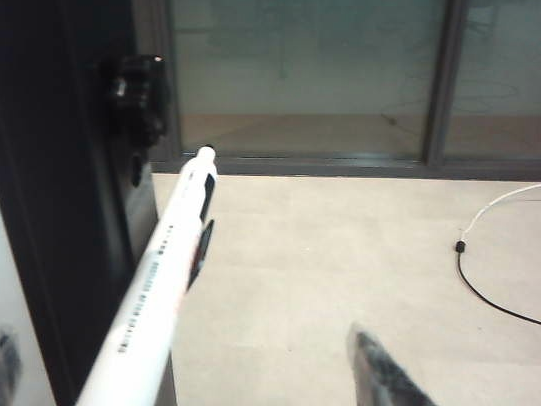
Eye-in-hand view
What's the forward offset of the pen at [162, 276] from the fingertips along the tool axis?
22 mm
